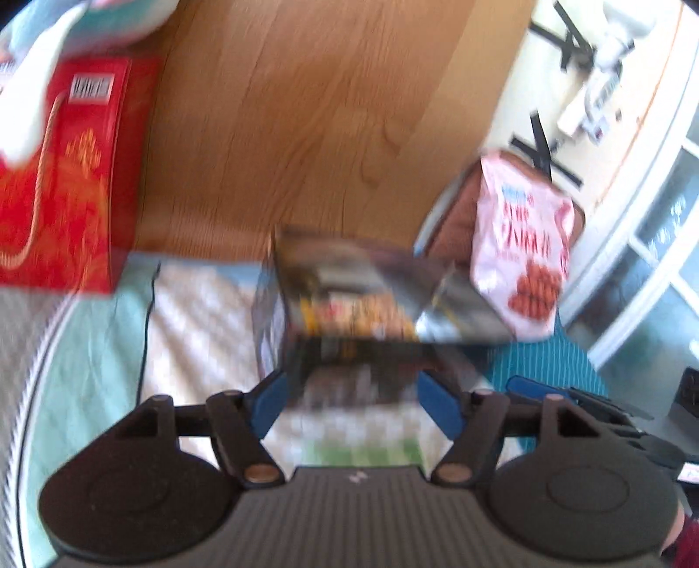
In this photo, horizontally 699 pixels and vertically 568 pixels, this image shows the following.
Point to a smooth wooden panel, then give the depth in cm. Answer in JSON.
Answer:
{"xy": [306, 131], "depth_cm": 29.7}

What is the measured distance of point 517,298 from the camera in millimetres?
391

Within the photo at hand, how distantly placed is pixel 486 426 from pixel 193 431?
84 millimetres

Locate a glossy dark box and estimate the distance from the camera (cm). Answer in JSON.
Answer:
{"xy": [371, 315], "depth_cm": 21.1}

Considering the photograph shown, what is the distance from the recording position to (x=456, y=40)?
25.3 centimetres

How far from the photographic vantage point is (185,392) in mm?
191

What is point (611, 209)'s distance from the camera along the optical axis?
52.5 cm

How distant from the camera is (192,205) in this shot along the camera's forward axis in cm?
31.2

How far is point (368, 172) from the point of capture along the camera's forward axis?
35.6cm

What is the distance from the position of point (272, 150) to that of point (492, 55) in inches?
10.84

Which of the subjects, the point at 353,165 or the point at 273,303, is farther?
the point at 353,165

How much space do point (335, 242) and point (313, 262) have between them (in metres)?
0.051

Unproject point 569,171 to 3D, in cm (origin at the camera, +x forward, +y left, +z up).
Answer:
(45.5, -37.6, 22.6)

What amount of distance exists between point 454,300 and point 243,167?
9.82 inches

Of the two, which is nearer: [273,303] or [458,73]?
[273,303]

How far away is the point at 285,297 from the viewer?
19.2 cm

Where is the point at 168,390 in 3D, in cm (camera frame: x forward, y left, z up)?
(18.8, 12.8, -6.2)

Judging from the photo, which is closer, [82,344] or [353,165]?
[82,344]

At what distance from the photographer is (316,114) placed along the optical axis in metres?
0.285
